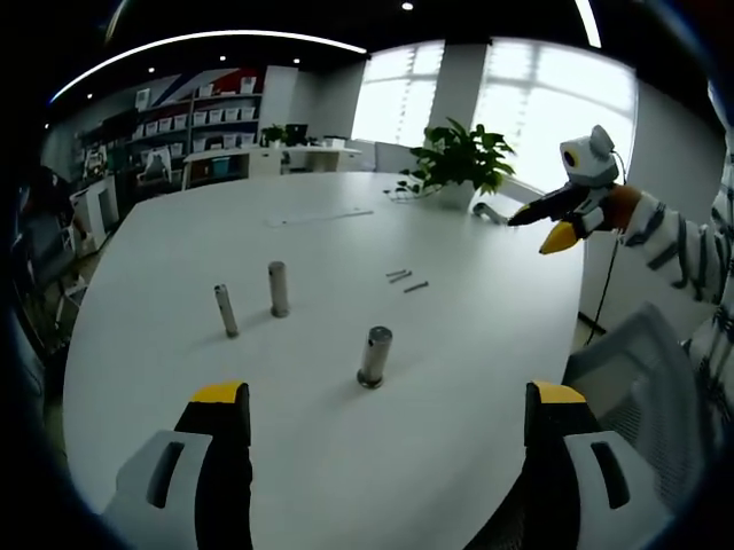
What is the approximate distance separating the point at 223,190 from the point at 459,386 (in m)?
0.915

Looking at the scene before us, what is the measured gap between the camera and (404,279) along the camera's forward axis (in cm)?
39.2

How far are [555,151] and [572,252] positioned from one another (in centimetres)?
162.2

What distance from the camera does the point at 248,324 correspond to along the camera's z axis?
250 millimetres

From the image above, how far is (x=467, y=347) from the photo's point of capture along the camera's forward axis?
281mm

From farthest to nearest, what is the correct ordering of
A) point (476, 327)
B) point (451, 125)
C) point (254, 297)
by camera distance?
point (451, 125) → point (476, 327) → point (254, 297)

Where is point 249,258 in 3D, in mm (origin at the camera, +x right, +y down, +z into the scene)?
(-225, -36, 365)

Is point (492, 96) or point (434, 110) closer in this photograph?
point (492, 96)

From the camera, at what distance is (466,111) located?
7.172 ft

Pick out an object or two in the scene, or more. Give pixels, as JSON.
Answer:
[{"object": "grey chair", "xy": [642, 367]}]

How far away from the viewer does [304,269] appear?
14.33 inches

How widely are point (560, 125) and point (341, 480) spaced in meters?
2.784

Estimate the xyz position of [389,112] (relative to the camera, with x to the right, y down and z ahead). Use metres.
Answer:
(0.109, -2.631, 3.160)

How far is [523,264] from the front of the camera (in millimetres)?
559

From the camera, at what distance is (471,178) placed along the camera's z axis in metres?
0.775

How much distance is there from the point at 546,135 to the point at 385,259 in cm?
246.0

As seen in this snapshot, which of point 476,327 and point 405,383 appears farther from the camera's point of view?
point 476,327

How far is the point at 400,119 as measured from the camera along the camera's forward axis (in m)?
3.047
